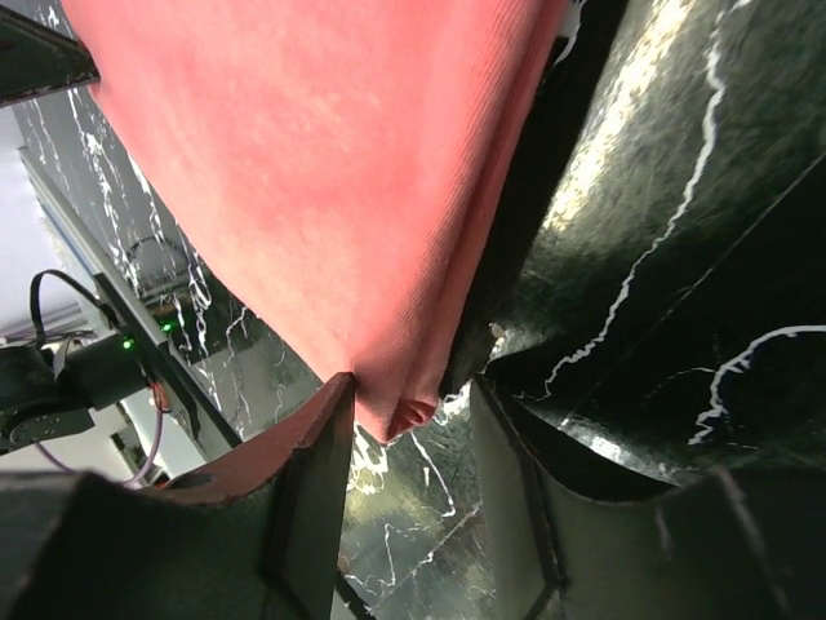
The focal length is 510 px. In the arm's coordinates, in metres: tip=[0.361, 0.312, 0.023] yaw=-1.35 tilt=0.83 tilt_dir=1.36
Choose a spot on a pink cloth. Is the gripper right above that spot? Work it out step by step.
Pink cloth: pixel (325, 142)
Where the gripper would land: (413, 380)
Offset right in the image: about -0.034 m
Offset up in the image: about 0.063 m
Image right, in the arm's axes = (cos(yaw), sin(yaw)) = (cos(-1.35), sin(-1.35)) = (0.219, -0.976)
Image up, in the arm's axes = (-sin(yaw), cos(yaw)) = (0.976, 0.219)
Move = offset right * image right + offset up * image up = -0.034 * (0.219, -0.976) + 0.063 * (0.976, 0.219) = (0.054, 0.047) m
Goal = tip + move = (0.361, 0.312) + (0.054, 0.047) = (0.415, 0.359) m
Length of the move = sqrt(0.054^2 + 0.047^2) = 0.072 m
Lined up (within 0.02 m)? 0.072 >= 0.02, so no
